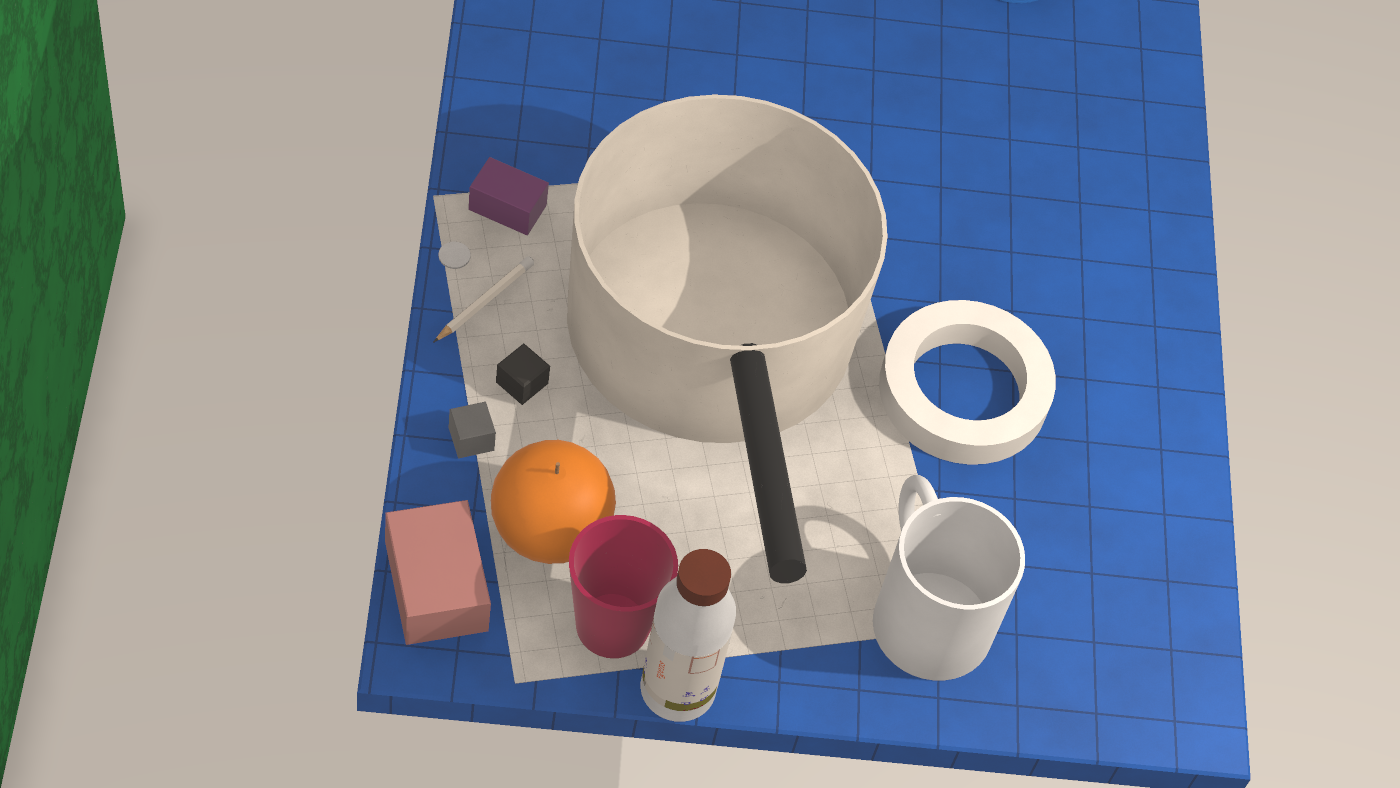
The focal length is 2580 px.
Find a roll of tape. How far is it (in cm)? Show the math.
Pixel: (946, 427)
Edges: (885, 355), (1048, 409)
Size in pixels = sqrt((1048 - 885)^2 + (409 - 355)^2) = 172 px
True size: about 11.2 cm
Depth = focal length * true size / size in pixels = 2580 * 11.2 / 172 = 168.0 cm
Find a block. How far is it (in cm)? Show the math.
Pixel: (437, 572)
Edges: (424, 507), (450, 637)
Size in pixels = sqrt((450 - 424)^2 + (637 - 507)^2) = 133 px
True size: about 8.1 cm
Depth = focal length * true size / size in pixels = 2580 * 8.1 / 133 = 157.1 cm
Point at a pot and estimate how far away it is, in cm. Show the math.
Pixel: (724, 269)
Edges: (568, 291), (848, 360)
Size in pixels = sqrt((848 - 568)^2 + (360 - 291)^2) = 288 px
True size: about 18.5 cm
Depth = focal length * true size / size in pixels = 2580 * 18.5 / 288 = 165.7 cm
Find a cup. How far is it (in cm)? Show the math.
Pixel: (619, 578)
Edges: (623, 515), (623, 656)
Size in pixels = 656 - 515 = 141 px
True size: about 8.9 cm
Depth = focal length * true size / size in pixels = 2580 * 8.9 / 141 = 162.9 cm
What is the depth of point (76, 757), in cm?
230.5
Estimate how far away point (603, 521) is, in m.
1.543
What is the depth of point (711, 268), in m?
1.747
